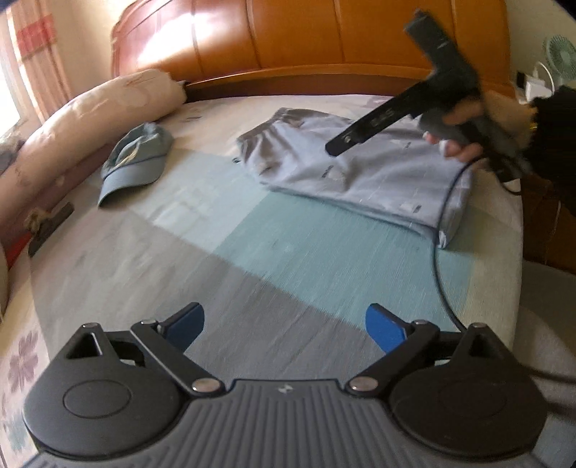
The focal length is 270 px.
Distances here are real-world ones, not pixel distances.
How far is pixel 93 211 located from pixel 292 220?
16.13 inches

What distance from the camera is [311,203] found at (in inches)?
11.66

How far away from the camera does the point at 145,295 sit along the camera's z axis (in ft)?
0.83

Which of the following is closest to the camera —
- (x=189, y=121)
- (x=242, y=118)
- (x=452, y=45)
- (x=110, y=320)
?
(x=452, y=45)

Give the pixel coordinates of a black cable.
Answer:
[435, 262]

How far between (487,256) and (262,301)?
21.1cm

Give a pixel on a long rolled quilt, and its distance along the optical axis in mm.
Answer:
[90, 122], 545 mm

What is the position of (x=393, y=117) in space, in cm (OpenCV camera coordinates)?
(9.1, -10.7, 19.6)

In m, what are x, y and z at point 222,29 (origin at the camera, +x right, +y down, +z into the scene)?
(-0.189, -0.648, 0.603)

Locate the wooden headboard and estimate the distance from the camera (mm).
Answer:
[323, 36], 484 mm

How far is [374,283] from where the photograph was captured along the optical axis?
0.690 ft

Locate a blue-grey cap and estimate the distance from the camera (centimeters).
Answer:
(137, 162), 44.5 centimeters

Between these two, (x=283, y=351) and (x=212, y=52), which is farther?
(x=212, y=52)

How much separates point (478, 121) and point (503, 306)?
0.529 ft

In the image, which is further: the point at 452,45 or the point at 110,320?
the point at 110,320

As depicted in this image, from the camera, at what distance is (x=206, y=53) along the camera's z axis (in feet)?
2.28

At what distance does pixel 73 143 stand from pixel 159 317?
2.072 feet

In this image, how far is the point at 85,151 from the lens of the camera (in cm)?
55.5

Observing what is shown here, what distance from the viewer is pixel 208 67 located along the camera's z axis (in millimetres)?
730

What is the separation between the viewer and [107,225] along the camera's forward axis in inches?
14.64

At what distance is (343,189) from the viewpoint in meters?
0.28
